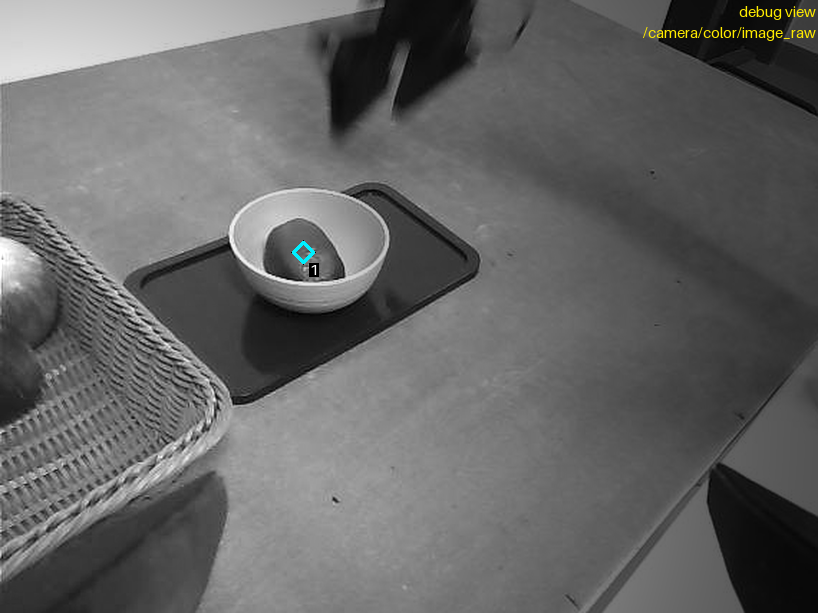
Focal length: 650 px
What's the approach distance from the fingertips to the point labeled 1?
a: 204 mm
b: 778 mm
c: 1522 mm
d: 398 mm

d

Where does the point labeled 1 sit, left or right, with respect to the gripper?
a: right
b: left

b

